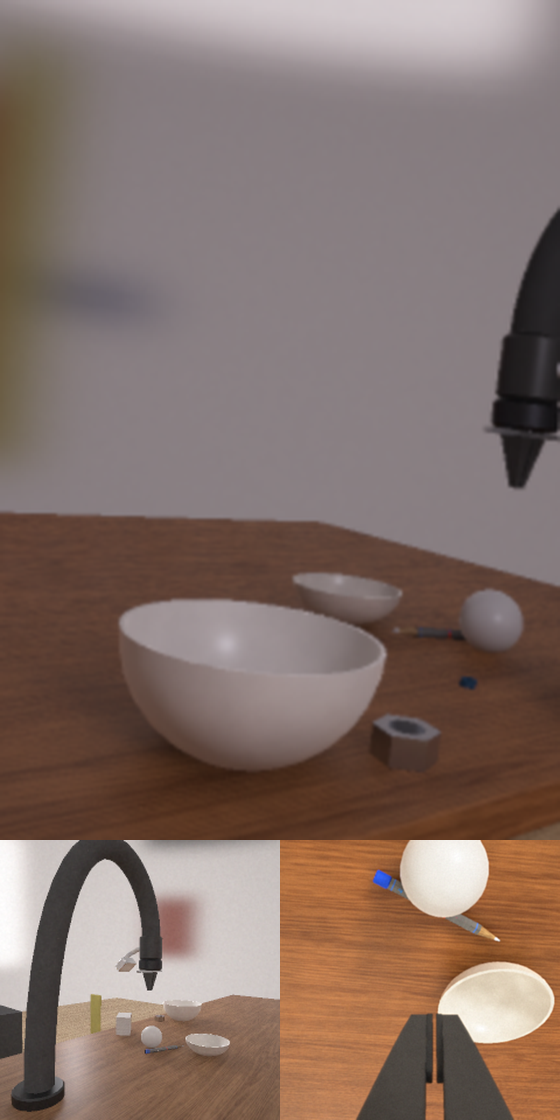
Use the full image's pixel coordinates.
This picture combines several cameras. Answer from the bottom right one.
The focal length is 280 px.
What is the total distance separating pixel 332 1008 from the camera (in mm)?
359

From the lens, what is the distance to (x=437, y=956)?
0.29 m

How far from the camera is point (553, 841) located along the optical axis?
0.692 ft

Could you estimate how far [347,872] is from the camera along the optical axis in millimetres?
235

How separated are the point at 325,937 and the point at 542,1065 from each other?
1.226ft

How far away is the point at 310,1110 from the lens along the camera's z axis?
593mm

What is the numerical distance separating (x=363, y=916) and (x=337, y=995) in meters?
0.12

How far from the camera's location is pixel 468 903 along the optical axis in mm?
190

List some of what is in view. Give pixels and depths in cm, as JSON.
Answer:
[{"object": "pencil", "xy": [458, 919], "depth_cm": 25.0}, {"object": "bowl", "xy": [498, 1001], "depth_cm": 33.2}, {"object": "ball", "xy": [444, 875], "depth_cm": 17.1}]

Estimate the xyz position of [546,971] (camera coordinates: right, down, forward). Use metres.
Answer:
(0.138, -0.009, 0.302)

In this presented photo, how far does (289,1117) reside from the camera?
0.62 m

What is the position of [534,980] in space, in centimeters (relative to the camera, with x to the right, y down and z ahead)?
(11.9, 0.0, 28.8)

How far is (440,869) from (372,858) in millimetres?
81

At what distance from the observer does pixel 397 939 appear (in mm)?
281

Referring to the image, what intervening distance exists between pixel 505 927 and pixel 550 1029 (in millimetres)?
184
